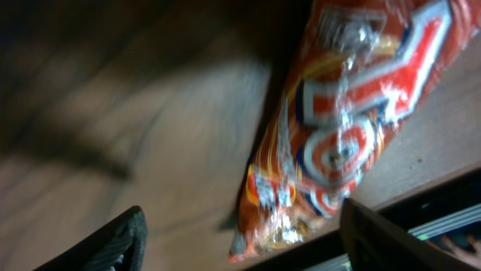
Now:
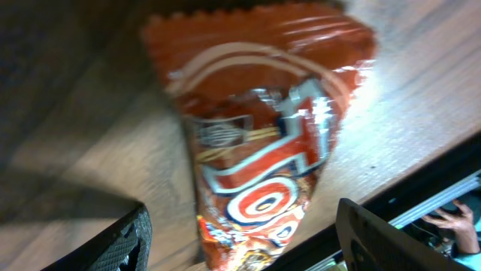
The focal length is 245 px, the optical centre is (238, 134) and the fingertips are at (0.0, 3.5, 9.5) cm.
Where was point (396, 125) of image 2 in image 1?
[461, 114]
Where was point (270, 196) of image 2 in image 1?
[348, 145]
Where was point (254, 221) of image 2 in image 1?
[319, 175]
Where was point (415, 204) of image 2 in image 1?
[447, 213]
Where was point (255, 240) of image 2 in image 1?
[299, 207]
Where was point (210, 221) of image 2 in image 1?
[267, 173]
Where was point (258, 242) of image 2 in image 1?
[300, 211]
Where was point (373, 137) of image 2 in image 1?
[435, 123]
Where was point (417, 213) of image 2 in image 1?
[447, 225]
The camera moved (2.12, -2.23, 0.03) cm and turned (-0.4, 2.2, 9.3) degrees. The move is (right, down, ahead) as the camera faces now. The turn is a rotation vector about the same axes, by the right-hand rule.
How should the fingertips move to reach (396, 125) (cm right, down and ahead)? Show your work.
Match in image 1: (461, 114)
Lens distortion: small
Corrected for the turn = (461, 114) rotated by (0.4, -2.2, -9.3) degrees = (439, 79)
Shift in y = 79 − 125 = -46 px
Pixels from centre = 79 − 134 = -55 px
Depth = (focal length × move down − pixels from centre × move ahead) ÷ shift = (245 × (-2.23) − (-55) × 0.03) ÷ (-46) = (-546.35 − (-1.65)) ÷ (-46) = -544.7 ÷ (-46) = 11.8 cm
Right of the camera = (x − centre x) × depth ÷ focal length = (396 − 238) × 11.8 ÷ 245 = 7.6 cm
Down from the camera = (y − centre y) × depth ÷ focal length = (125 − 134) × 11.8 ÷ 245 = -0.4 cm
From the fingertips = (right, down, depth) − fingertips = (7.6, -0.4, 11.8) − (0.0, 3.5, 9.5) = (7.6, -3.9, 2.3) cm
Between the fingers? no
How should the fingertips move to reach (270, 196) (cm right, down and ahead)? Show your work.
Match in image 1: (348, 145)
Lens distortion: small
Corrected for the turn = (348, 145) rotated by (0.4, -2.2, -9.3) degrees = (337, 126)
Shift in y = 126 − 196 = -70 px
Pixels from centre = 126 − 134 = -8 px
Depth = (focal length × move down − pixels from centre × move ahead) ÷ shift = (245 × (-2.23) − (-8) × 0.03) ÷ (-70) = (-546.35 − (-0.24)) ÷ (-70) = -546.11 ÷ (-70) = 7.8 cm
Right of the camera = (x − centre x) × depth ÷ focal length = (270 − 238) × 7.8 ÷ 245 = 1.0 cm
Down from the camera = (y − centre y) × depth ÷ focal length = (196 − 134) × 7.8 ÷ 245 = 2.0 cm
From the fingertips = (right, down, depth) − fingertips = (1.0, 2.0, 7.8) − (0.0, 3.5, 9.5) = (1.0, -1.5, -1.7) cm
Between the fingers? no
